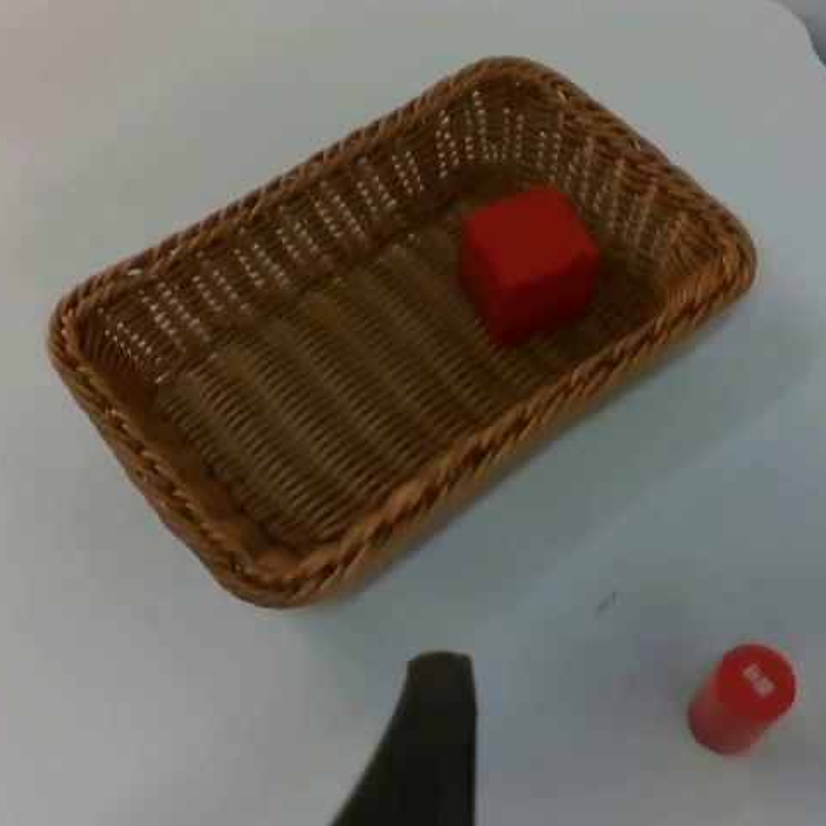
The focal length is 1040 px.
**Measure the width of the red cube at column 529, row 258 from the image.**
roughly 0.069 m

